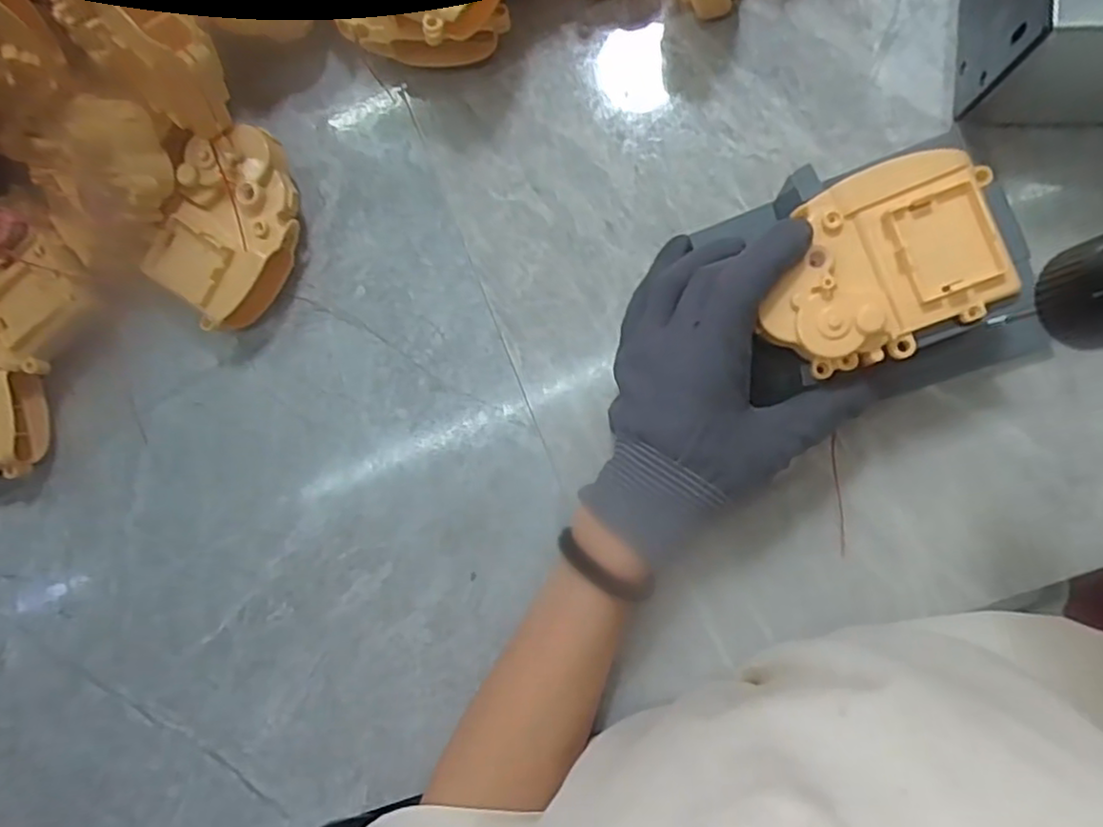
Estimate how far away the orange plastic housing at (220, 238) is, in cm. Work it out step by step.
Edges: (272, 137), (203, 327)
Actual size: about 11.1 cm
Size in the image = sqrt((272 - 203)^2 + (327 - 137)^2) = 202 px
Focal length: about 660 px
Depth = focal length * actual size / size in the image = 660 * 11.1 / 202 = 36.3 cm
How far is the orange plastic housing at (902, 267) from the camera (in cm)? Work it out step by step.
Edges: (756, 329), (990, 210)
Actual size: about 10.7 cm
Size in the image = sqrt((990 - 756)^2 + (329 - 210)^2) = 263 px
Depth = focal length * actual size / size in the image = 660 * 10.7 / 263 = 26.9 cm
